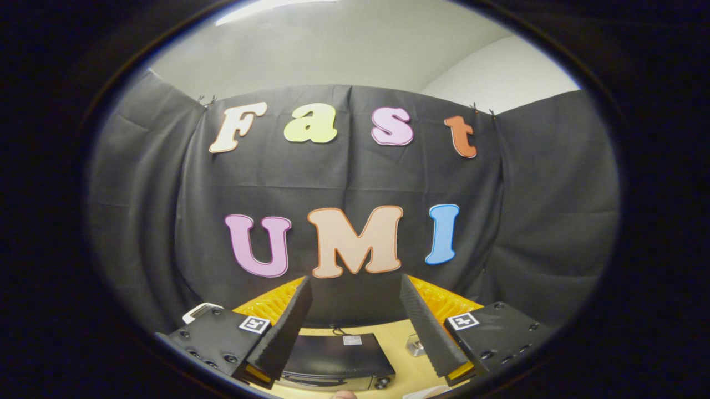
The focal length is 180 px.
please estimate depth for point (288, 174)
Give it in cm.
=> It's 64.5 cm away.
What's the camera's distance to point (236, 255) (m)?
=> 0.593 m.
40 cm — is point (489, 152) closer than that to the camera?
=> No.
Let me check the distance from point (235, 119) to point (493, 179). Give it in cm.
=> Best guess: 140.0 cm.
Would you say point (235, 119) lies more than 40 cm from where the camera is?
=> Yes.
